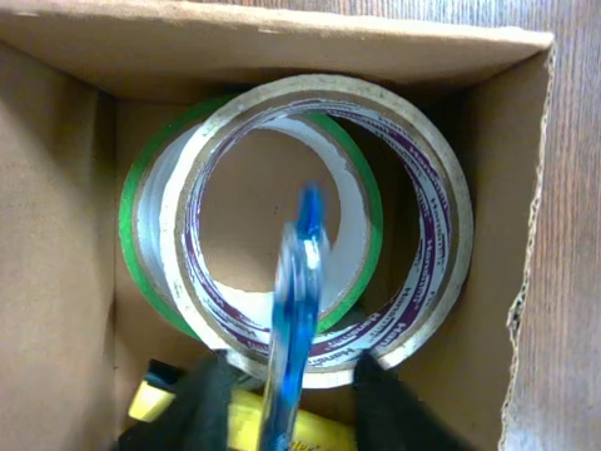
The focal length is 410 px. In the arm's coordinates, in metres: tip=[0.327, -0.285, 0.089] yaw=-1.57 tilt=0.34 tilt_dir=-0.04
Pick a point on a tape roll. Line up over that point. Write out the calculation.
Tape roll: at (393, 331)
Going straight down, the gripper lands at: (296, 350)
Offset right in the image ≈ 0.030 m
Offset up in the image ≈ -0.002 m
Image right, in the arm's axes = (cos(yaw), sin(yaw)) = (cos(-1.57), sin(-1.57)) = (0.001, -1.000)
Image up, in the arm's axes = (-sin(yaw), cos(yaw)) = (1.000, 0.001)
Move = offset right · image right + offset up · image up = 0.030 · (0.001, -1.000) + (-0.002) · (1.000, 0.001) = (-0.002, -0.030) m
New position = tip + move = (0.327, -0.285) + (-0.002, -0.030) = (0.325, -0.315) m
Distance to move = √((-0.002)² + (-0.030)²) = 0.030 m
Lined up before the move (within 0.02 m)? 0.030 ≥ 0.02, so no
